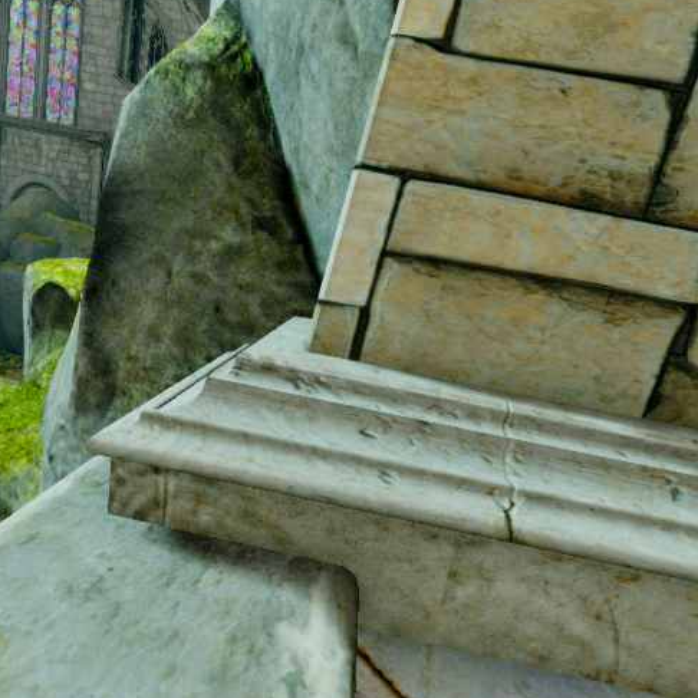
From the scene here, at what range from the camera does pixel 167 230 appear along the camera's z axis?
5.96 feet

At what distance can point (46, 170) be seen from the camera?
23157 millimetres

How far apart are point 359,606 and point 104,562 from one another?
0.52 m

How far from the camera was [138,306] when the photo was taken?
5.81 ft

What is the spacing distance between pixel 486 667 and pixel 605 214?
1.05 meters

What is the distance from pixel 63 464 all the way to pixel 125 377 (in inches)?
17.1

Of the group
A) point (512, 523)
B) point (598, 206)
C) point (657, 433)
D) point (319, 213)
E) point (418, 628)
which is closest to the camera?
point (512, 523)

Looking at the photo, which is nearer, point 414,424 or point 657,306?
point 414,424

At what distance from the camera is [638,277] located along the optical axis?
45.5 inches

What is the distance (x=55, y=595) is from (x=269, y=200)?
1553 mm

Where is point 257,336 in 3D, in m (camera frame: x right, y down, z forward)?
(-0.35, -0.05, 1.75)

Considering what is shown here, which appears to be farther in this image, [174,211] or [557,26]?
[174,211]

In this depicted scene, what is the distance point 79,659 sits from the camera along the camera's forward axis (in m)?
0.64

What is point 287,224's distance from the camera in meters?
1.91

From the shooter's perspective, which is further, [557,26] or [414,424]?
[557,26]

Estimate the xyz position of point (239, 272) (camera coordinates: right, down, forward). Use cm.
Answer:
(-44, -31, 180)

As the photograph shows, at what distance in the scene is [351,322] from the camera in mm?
1186

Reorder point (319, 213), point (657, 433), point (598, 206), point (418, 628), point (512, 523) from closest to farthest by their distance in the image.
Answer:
point (512, 523) < point (418, 628) < point (657, 433) < point (598, 206) < point (319, 213)

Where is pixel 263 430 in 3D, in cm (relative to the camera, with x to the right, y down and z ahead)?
(-19, 17, 98)

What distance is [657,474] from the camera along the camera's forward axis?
1.02 meters

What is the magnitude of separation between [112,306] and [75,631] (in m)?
1.34

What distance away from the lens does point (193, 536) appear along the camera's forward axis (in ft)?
3.10

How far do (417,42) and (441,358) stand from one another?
30.4 inches
